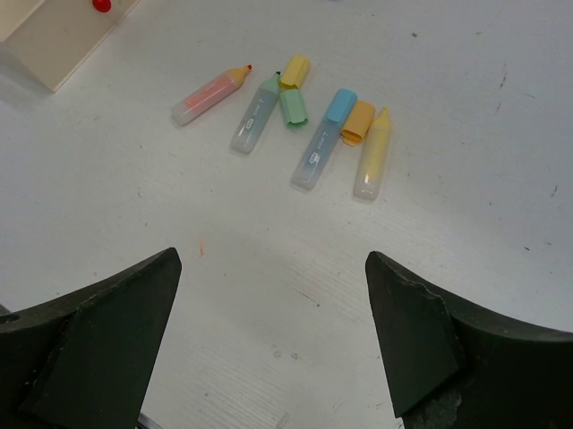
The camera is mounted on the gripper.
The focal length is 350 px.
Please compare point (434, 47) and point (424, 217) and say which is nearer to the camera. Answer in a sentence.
Comparing point (434, 47) with point (424, 217), the nearer to the camera is point (424, 217).
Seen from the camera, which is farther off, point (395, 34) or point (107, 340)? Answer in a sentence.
In this photo, of point (395, 34) and point (107, 340), the more distant one is point (395, 34).
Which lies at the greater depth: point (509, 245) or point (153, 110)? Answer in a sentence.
As for point (509, 245) and point (153, 110), the farther away is point (153, 110).
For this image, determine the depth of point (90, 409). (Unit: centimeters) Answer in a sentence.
Judging by eye, point (90, 409) is 8.5 cm from the camera.
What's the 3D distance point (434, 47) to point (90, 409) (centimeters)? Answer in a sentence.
Point (434, 47) and point (90, 409) are 45.2 cm apart.
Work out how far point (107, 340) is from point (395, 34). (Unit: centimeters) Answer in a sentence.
Between point (107, 340) and point (395, 34), the distance is 43.6 cm.
